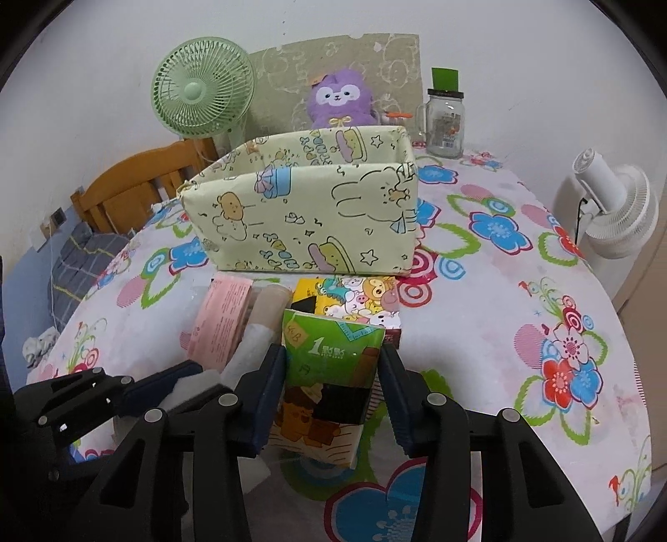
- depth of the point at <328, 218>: 18 centimeters
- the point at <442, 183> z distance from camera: 33 centimeters
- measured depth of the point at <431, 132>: 40 centimeters
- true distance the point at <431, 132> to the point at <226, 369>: 50 centimeters
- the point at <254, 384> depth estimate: 9 centimeters
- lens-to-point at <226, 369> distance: 15 centimeters
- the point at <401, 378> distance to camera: 9 centimeters
